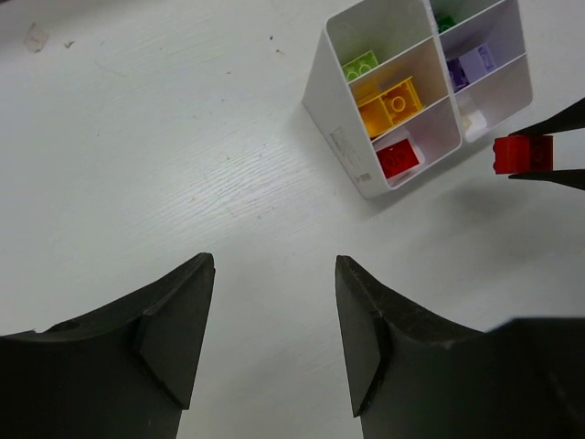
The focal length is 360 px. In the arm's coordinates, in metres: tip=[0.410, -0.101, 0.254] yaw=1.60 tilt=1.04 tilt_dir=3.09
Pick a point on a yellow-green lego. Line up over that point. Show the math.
Yellow-green lego: at (361, 64)
Spot straight below the gripper: (253, 271)
Error right in the picture ≈ 0.108 m
Error up in the picture ≈ 0.214 m
Picture right, in the arm's axes = (cos(yaw), sin(yaw)) = (cos(1.60), sin(1.60)) = (-0.029, 1.000)
Picture up, in the arm's axes = (-sin(yaw), cos(yaw)) = (-1.000, -0.029)
Move = error right × picture right + error up × picture up = 0.108 × (-0.029, 1.000) + 0.214 × (-1.000, -0.029) = (-0.217, 0.102) m
New position = tip + move = (0.410, -0.101) + (-0.217, 0.102) = (0.193, 0.001) m
Distance to move = √((-0.217)² + 0.102²) = 0.240 m
Lined up to begin with (within 0.02 m)? 0.240 ≥ 0.02, so no
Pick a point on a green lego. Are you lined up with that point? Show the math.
Green lego: at (445, 20)
Spot straight below the gripper: (253, 271)
Error right in the picture ≈ 0.209 m
Error up in the picture ≈ 0.277 m
Picture right, in the arm's axes = (cos(yaw), sin(yaw)) = (cos(1.60), sin(1.60)) = (-0.029, 1.000)
Picture up, in the arm's axes = (-sin(yaw), cos(yaw)) = (-1.000, -0.029)
Move = error right × picture right + error up × picture up = 0.209 × (-0.029, 1.000) + 0.277 × (-1.000, -0.029) = (-0.283, 0.201) m
New position = tip + move = (0.410, -0.101) + (-0.283, 0.201) = (0.127, 0.100) m
Distance to move = √((-0.283)² + 0.201²) = 0.347 m
Lined up (within 0.02 m)? 0.347 ≥ 0.02, so no
